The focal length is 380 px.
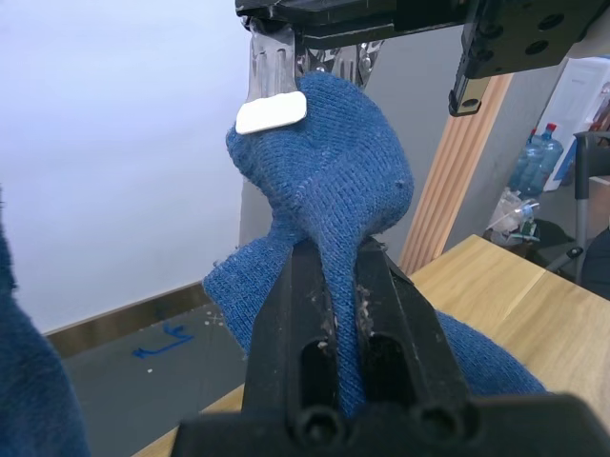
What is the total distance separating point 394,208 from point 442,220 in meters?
0.394

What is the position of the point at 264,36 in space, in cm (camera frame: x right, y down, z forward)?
(-1.4, -6.3, 12.3)

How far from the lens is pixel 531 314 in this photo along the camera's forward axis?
1.310 ft

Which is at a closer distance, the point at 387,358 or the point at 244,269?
the point at 387,358

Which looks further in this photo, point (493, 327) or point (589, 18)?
point (493, 327)

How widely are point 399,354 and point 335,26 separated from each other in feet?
0.327

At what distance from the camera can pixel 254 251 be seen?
0.108 meters

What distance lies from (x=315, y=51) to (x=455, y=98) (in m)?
0.056

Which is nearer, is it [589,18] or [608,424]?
[589,18]

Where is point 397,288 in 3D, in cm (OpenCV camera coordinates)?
(1.8, 1.3, 7.4)

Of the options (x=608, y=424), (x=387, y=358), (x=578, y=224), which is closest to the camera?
(x=387, y=358)

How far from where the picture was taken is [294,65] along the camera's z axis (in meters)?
0.121

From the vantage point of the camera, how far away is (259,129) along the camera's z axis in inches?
4.16

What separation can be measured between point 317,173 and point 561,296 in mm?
468

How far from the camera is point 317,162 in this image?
99 mm

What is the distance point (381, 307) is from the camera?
68 mm

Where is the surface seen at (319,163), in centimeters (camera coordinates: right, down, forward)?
(0.4, -1.6, 9.9)

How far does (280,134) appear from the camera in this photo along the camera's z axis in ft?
0.338

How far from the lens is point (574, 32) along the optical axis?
10.5 cm

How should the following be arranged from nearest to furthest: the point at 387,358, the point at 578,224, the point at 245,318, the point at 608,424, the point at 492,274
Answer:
the point at 387,358, the point at 245,318, the point at 608,424, the point at 492,274, the point at 578,224

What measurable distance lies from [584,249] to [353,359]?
1.089 m

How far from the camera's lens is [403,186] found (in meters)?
0.096

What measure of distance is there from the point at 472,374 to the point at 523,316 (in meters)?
0.376
